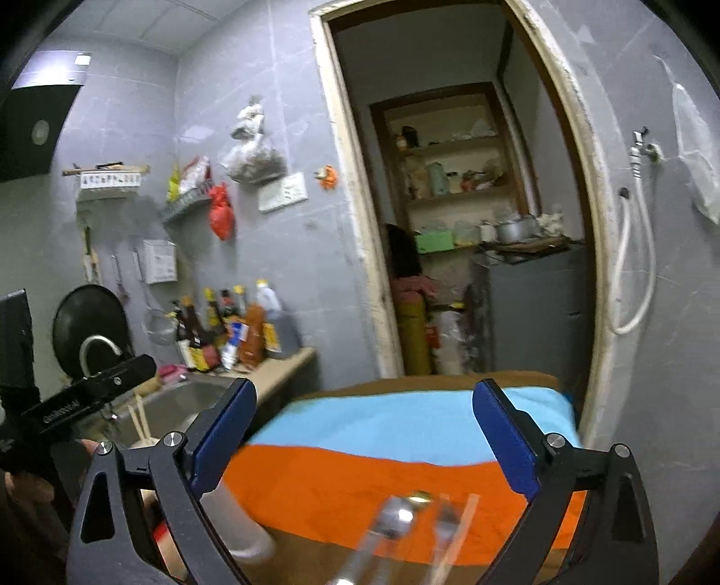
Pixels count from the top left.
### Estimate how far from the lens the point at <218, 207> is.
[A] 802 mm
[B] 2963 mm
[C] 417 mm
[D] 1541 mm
A

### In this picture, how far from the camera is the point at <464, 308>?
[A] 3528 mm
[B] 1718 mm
B

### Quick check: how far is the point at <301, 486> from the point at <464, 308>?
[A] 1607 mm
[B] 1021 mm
A

